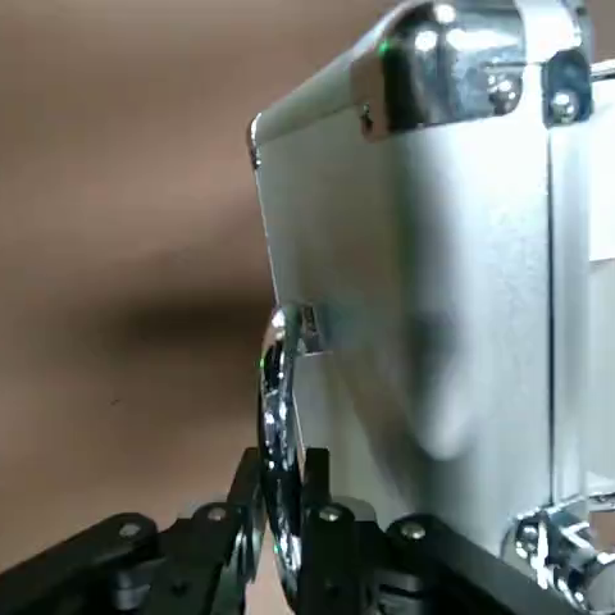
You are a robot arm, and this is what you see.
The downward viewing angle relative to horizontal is 75°.
